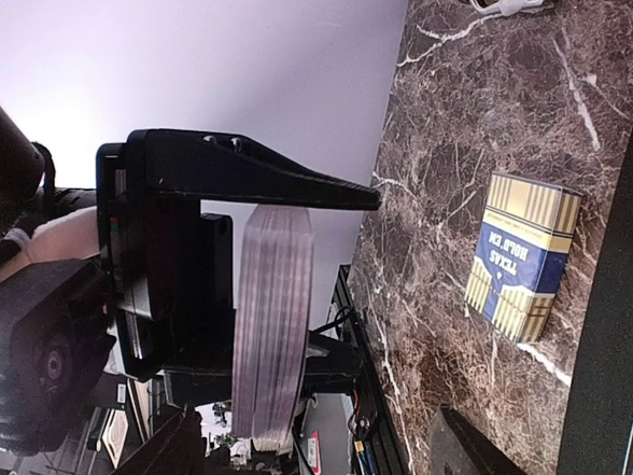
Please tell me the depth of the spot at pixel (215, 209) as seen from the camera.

Close to 0.567m.

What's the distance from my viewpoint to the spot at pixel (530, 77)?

Somewhere near 0.206m.

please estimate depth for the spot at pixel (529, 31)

Estimated at 0.203m.

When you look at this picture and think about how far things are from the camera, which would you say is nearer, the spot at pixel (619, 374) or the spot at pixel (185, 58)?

The nearer one is the spot at pixel (619, 374).

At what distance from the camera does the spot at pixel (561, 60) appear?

Its depth is about 0.176m.

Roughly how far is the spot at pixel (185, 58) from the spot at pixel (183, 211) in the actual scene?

Best guess: 0.435m.

